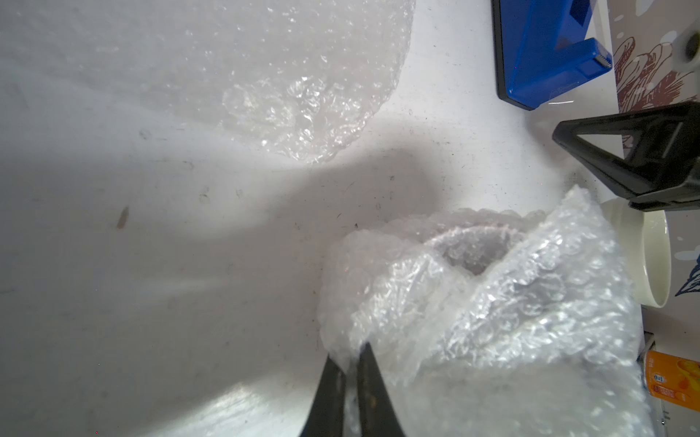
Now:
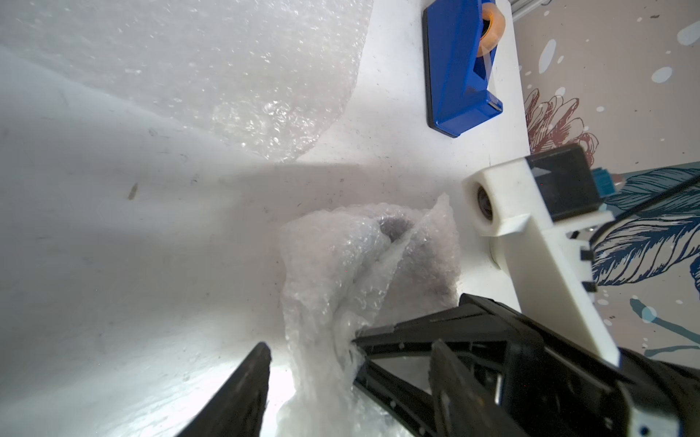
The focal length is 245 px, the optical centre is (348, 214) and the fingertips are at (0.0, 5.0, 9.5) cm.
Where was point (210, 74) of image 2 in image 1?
[215, 44]
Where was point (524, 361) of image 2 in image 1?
out of view
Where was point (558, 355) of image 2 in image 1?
out of view
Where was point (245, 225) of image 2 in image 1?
[272, 250]
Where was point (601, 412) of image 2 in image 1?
out of view
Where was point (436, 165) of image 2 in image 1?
[508, 148]
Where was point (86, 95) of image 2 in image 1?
[51, 89]
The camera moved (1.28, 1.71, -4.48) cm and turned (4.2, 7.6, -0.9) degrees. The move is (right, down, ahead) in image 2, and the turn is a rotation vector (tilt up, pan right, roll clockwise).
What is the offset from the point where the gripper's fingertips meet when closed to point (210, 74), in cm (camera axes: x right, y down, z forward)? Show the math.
Same point in image 1: (215, 44)
Lens distortion: small
Without the rotation = (215, 44) rotated by (-4.2, -7.6, 0.9) degrees = (180, 54)
Shift in x = 180 - 210 = -30 px
Pixels from centre = 180 - 348 = -168 px
Depth = (focal length * move right - pixels from centre * move ahead) / shift = (245 * 1.28 - (-168) * (-4.48)) / (-30) = (313.6 - 752.64) / (-30) = -439.04 / (-30) = 14.6 cm
Right of the camera ≈ -8.2 cm
Down from the camera ≈ -7.8 cm
From the fingertips = (right, down, depth) - fingertips = (-8.2, -7.8, 14.6) - (0.0, 5.0, 9.5) = (-8.2, -12.8, 5.1) cm
Between the fingers? no
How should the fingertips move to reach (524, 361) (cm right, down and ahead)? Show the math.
Same point in image 1: out of view, so can't triangulate
Estimated depth ≈ 10.0 cm
Right of the camera ≈ 7.2 cm
Down from the camera ≈ 5.6 cm
From the fingertips = (right, down, depth) - fingertips = (7.2, 5.6, 10.0) - (0.0, 5.0, 9.5) = (7.2, 0.6, 0.5) cm
Between the fingers? no
